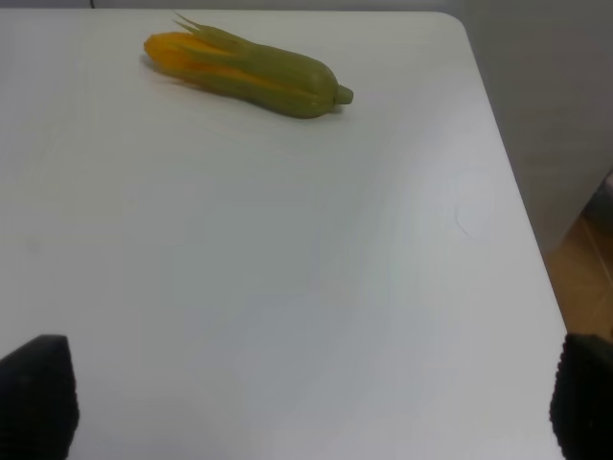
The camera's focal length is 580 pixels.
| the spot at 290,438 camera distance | 34.2 cm. |
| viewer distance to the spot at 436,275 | 41.8 cm. |
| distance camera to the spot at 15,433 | 9.5 cm. |
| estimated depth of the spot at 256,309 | 39.6 cm. |
